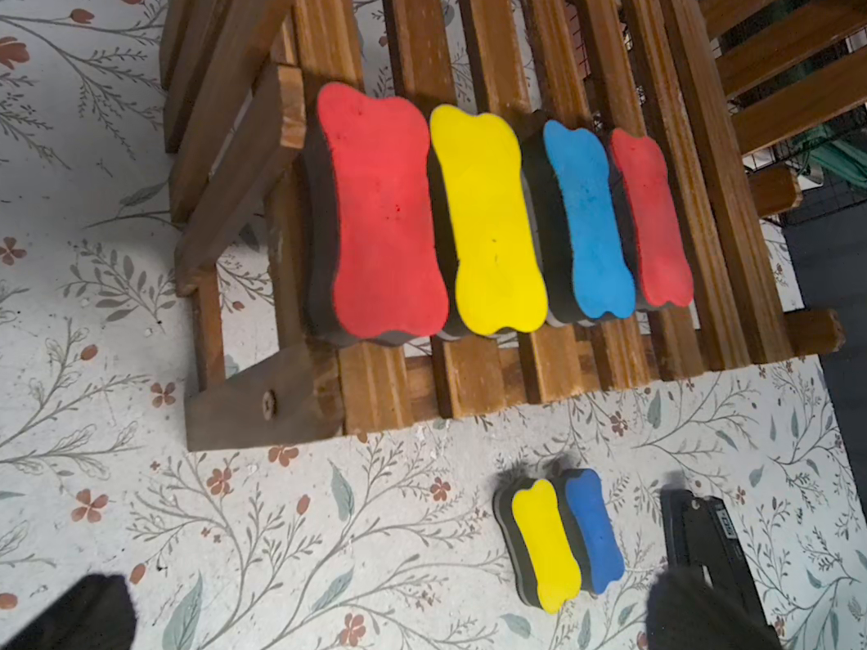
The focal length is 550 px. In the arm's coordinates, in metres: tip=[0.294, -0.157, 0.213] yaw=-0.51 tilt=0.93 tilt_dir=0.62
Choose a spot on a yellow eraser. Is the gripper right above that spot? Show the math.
Yellow eraser: at (498, 293)
Going straight down, the gripper lands at: (174, 535)
Gap right in the image ≈ 0.058 m
Gap up in the image ≈ 0.070 m
Image right, in the arm's axes = (cos(yaw), sin(yaw)) = (cos(-0.51), sin(-0.51)) = (0.873, -0.488)
Image up, in the arm's axes = (-sin(yaw), cos(yaw)) = (0.488, 0.873)
Move = gap right × image right + gap up × image up = 0.058 × (0.873, -0.488) + 0.070 × (0.488, 0.873) = (0.085, 0.033) m
New position = tip + move = (0.294, -0.157) + (0.085, 0.033) = (0.379, -0.124) m
Distance to move = √(0.085² + 0.033²) = 0.091 m
Lined up (within 0.02 m)? 0.091 ≥ 0.02, so no
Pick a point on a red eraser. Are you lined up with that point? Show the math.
Red eraser: at (662, 266)
Going straight down, the gripper lands at: (174, 535)
Gap right in the image ≈ 0.138 m
Gap up in the image ≈ 0.092 m
Image right, in the arm's axes = (cos(yaw), sin(yaw)) = (cos(-0.51), sin(-0.51)) = (0.873, -0.488)
Image up, in the arm's axes = (-sin(yaw), cos(yaw)) = (0.488, 0.873)
Move = gap right × image right + gap up × image up = 0.138 × (0.873, -0.488) + 0.092 × (0.488, 0.873) = (0.165, 0.013) m
New position = tip + move = (0.294, -0.157) + (0.165, 0.013) = (0.459, -0.144) m
Distance to move = √(0.165² + 0.013²) = 0.166 m
Lined up (within 0.02 m)? 0.166 ≥ 0.02, so no
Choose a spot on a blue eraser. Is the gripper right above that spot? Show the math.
Blue eraser: at (590, 535)
Going straight down, the gripper lands at: (174, 535)
Gap right in the image ≈ 0.256 m
Gap up in the image ≈ -0.008 m
Image right, in the arm's axes = (cos(yaw), sin(yaw)) = (cos(-0.51), sin(-0.51)) = (0.873, -0.488)
Image up, in the arm's axes = (-sin(yaw), cos(yaw)) = (0.488, 0.873)
Move = gap right × image right + gap up × image up = 0.256 × (0.873, -0.488) + (-0.008) × (0.488, 0.873) = (0.220, -0.132) m
New position = tip + move = (0.294, -0.157) + (0.220, -0.132) = (0.514, -0.289) m
Distance to move = √(0.220² + (-0.132)²) = 0.257 m
Lined up (within 0.02 m)? 0.257 ≥ 0.02, so no
